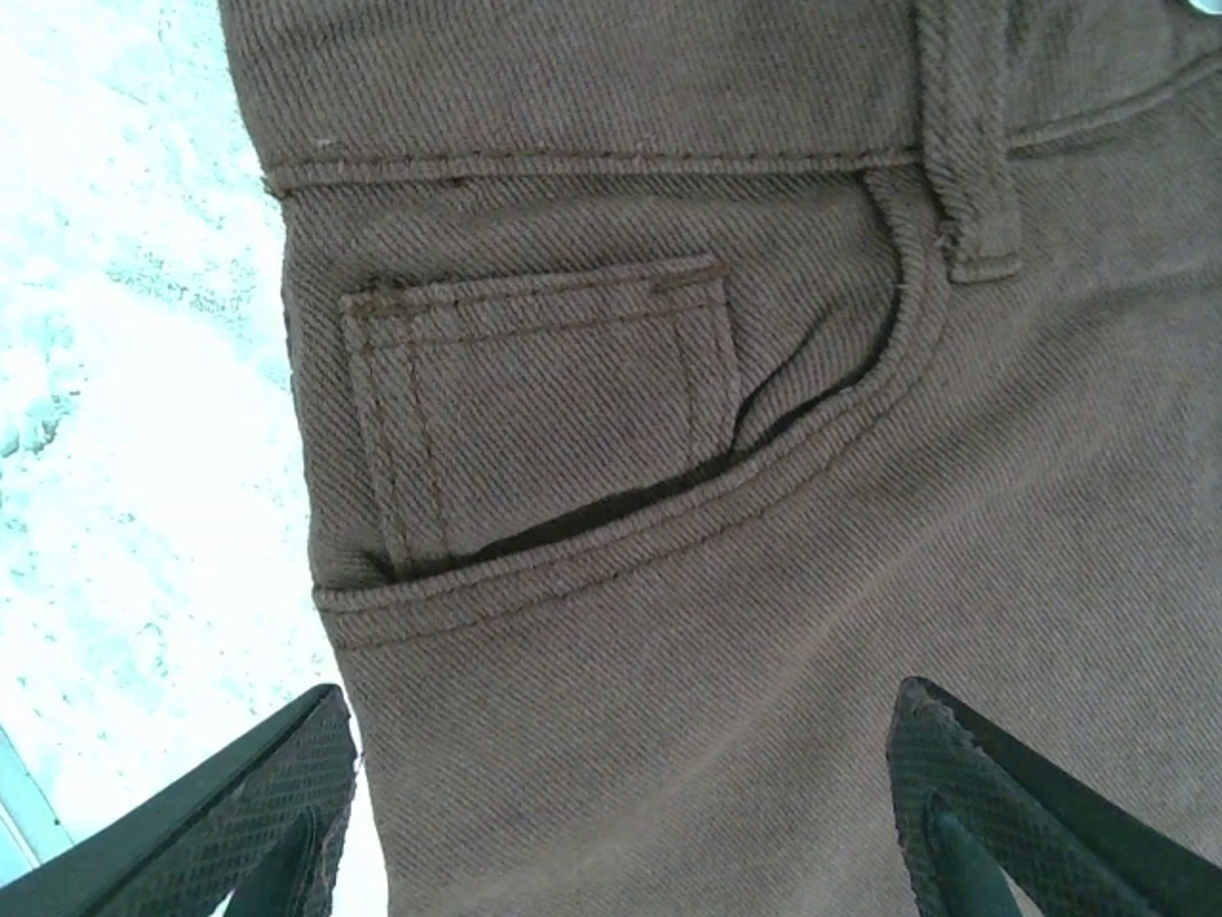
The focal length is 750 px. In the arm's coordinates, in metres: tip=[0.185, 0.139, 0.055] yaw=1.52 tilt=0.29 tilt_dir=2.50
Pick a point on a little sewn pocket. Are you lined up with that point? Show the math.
Little sewn pocket: at (545, 411)
Going straight down, the gripper lands at: (589, 618)
Offset right in the image ≈ -0.007 m
Offset up in the image ≈ 0.036 m
Image right, in the arm's axes = (cos(yaw), sin(yaw)) = (cos(1.52), sin(1.52)) = (0.051, 0.999)
Image up, in the arm's axes = (-sin(yaw), cos(yaw)) = (-0.999, 0.051)
Move = offset right · image right + offset up · image up = -0.007 · (0.051, 0.999) + 0.036 · (-0.999, 0.051) = (-0.036, -0.005) m
Target = tip + move = (0.185, 0.139) + (-0.036, -0.005) = (0.149, 0.134) m
Distance to move = √((-0.036)² + (-0.005)²) = 0.036 m
Lined up (within 0.02 m)? 0.036 ≥ 0.02, so no
